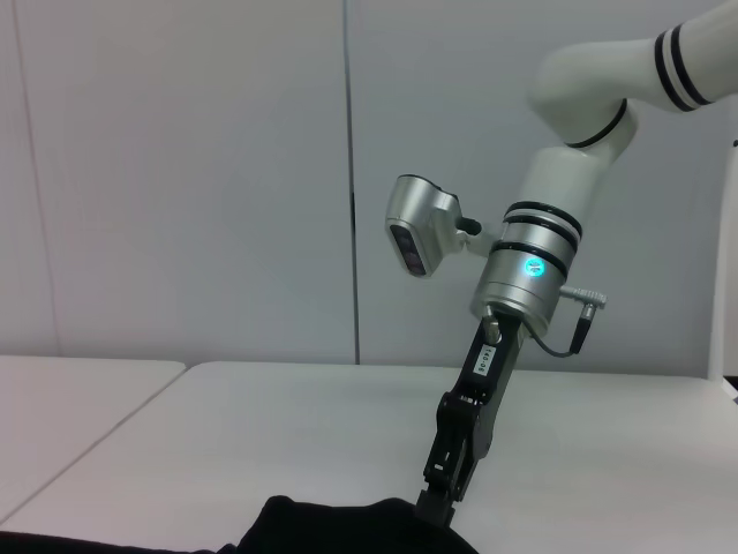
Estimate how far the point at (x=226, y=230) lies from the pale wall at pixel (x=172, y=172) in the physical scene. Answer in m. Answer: 0.088 meters
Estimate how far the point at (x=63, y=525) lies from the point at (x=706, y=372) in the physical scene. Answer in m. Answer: 0.618 meters
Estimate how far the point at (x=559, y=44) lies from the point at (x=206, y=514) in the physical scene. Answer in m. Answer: 0.534 meters
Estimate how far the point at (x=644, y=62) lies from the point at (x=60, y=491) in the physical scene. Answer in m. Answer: 0.516 meters
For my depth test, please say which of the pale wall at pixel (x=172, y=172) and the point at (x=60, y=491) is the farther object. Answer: the pale wall at pixel (x=172, y=172)
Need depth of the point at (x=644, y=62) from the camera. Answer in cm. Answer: 44.6 centimeters
